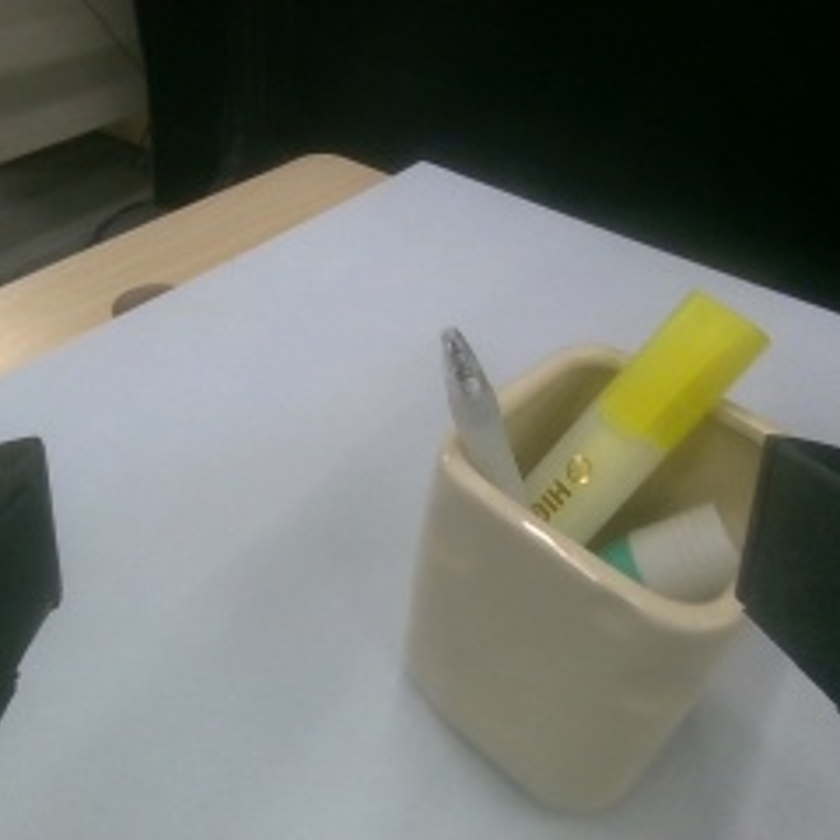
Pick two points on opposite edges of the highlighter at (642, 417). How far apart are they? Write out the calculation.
Real size ≈ 2.4 cm
Endpoints: (607, 385), (674, 446)
Size in pixels = √((674 - 607)² + (446 - 385)²) = 91 px
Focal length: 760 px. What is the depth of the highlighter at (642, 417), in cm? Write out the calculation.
Depth = focal length × real size / size in pixels = 760 × 2.4 / 91 = 20.0 cm
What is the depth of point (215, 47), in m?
1.35
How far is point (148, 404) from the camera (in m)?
0.36
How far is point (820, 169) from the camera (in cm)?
68.7
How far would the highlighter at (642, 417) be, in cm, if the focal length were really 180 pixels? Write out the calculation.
Depth = focal length × real size / size in pixels = 180 × 2.4 / 91 = 4.7 cm
